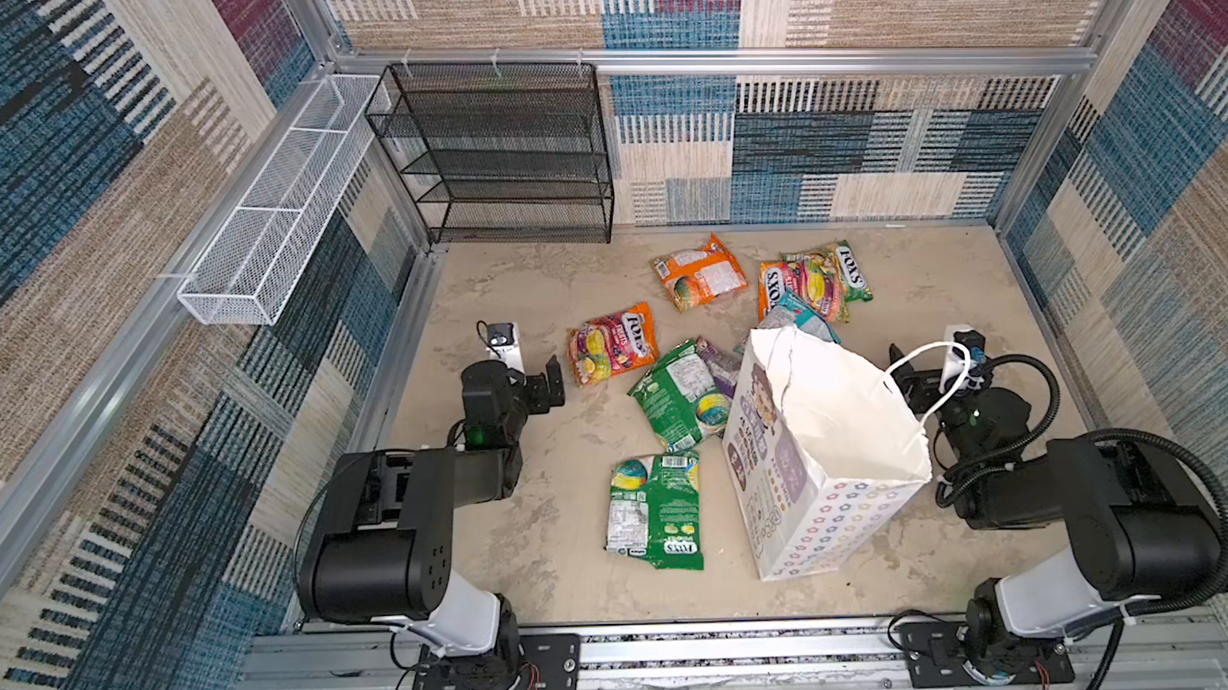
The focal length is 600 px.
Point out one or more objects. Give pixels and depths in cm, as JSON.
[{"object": "black wire mesh shelf", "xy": [492, 153], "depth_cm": 113.5}, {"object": "orange snack bag", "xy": [697, 277], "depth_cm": 111.2}, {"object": "white wire mesh basket", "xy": [250, 273], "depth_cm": 71.2}]
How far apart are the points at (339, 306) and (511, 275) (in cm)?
30.1
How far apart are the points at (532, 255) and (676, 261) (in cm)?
29.4
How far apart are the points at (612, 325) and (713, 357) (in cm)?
18.3
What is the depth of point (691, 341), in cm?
98.2
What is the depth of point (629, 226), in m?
1.271
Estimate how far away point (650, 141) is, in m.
1.126
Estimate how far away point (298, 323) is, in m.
0.870
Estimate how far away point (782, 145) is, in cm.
114.4
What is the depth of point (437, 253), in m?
1.230
